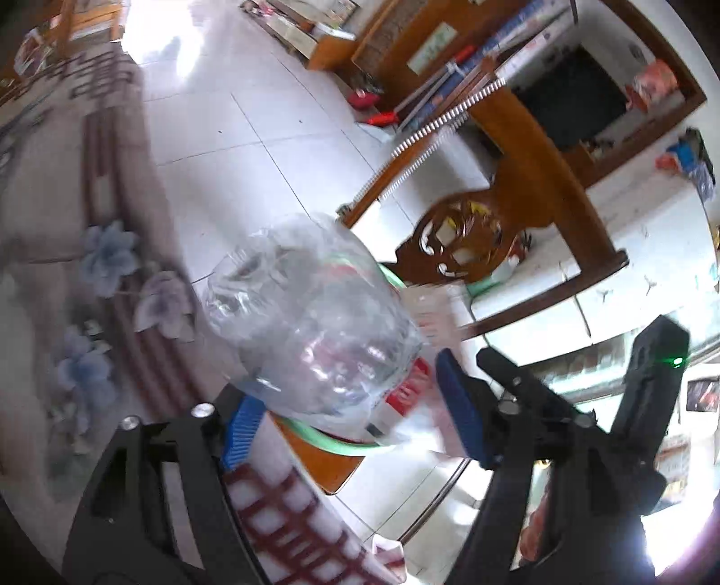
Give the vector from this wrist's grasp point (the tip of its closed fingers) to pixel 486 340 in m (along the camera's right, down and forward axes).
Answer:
(0.762, 0.310, 1.366)

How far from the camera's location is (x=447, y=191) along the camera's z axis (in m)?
1.96

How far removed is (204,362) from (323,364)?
0.427 feet

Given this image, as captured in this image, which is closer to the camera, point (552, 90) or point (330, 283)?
point (330, 283)

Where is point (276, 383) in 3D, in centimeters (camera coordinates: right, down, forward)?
(-2.7, 3.3, 8.5)

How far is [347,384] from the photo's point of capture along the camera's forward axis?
90 millimetres

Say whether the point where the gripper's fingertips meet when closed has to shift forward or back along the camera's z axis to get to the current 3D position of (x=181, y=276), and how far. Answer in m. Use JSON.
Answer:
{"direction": "forward", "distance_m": 0.063}

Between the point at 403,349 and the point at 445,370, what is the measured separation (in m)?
0.02

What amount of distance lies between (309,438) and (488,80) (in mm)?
526

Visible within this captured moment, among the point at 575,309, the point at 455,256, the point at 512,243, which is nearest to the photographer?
the point at 512,243

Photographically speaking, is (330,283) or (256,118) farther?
(256,118)

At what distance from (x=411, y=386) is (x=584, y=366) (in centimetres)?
156.1

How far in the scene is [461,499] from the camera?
101.0 cm

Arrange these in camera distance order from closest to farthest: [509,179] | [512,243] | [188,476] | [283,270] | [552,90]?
[188,476] < [283,270] < [509,179] < [512,243] < [552,90]

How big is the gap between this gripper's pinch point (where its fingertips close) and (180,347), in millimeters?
128

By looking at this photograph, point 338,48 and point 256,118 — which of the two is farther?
point 338,48

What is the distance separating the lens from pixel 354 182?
4.778 feet

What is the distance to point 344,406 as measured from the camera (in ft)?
0.30

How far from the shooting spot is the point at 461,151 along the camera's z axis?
2.46m

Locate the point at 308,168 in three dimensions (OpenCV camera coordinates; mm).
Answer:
(-254, -584, 1328)

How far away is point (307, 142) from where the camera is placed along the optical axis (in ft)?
4.61

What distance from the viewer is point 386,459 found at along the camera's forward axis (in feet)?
3.10

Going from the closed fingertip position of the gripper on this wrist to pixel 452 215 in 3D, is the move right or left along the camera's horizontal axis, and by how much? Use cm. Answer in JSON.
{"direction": "right", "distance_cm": 16.8}

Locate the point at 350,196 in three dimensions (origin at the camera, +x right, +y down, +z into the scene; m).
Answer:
(-0.038, -0.446, 1.398)

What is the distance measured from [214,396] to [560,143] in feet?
12.04

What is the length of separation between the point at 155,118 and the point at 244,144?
561 mm

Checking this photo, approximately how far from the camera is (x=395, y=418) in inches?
4.10
